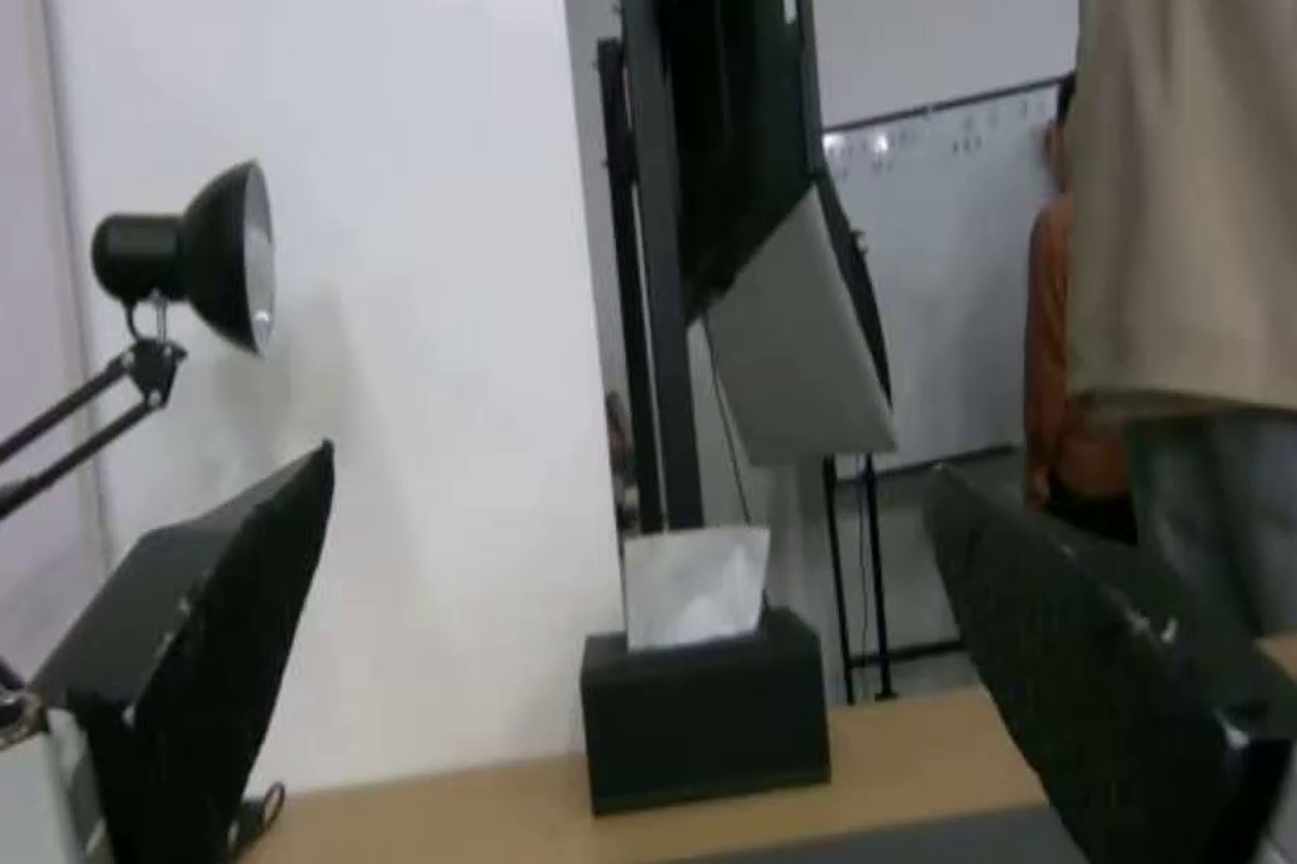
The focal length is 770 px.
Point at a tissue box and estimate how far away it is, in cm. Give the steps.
Location: (719, 717)
Edges: (585, 727), (823, 692)
Span in the image = sqrt((823 - 585)^2 + (727 - 692)^2) = 241 px
True span ≈ 19.8 cm
Distance = focal length * true span / span in the image = 770 * 19.8 / 241 = 63.3 cm
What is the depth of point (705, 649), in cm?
65.2
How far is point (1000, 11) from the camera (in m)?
2.89
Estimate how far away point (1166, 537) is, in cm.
114.4
